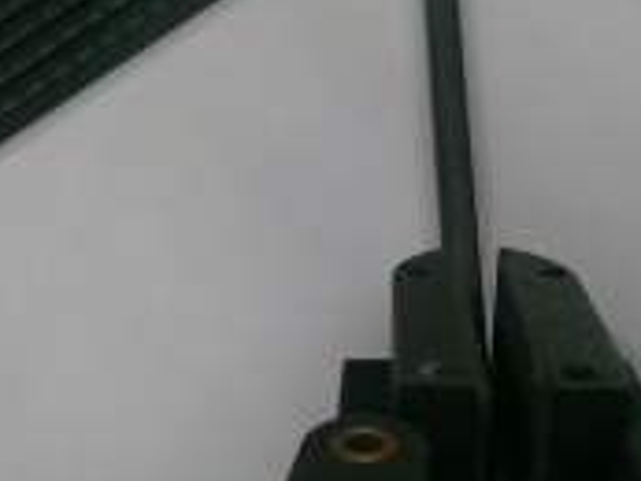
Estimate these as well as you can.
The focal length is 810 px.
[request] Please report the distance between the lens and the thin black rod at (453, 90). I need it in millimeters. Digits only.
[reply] 133
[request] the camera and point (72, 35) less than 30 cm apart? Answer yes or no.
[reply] yes
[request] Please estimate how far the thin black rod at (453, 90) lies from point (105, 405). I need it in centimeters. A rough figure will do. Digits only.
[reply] 7
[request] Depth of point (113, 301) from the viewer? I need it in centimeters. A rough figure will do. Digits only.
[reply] 13
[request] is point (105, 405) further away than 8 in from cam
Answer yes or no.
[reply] no
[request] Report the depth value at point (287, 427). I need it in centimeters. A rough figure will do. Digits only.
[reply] 12
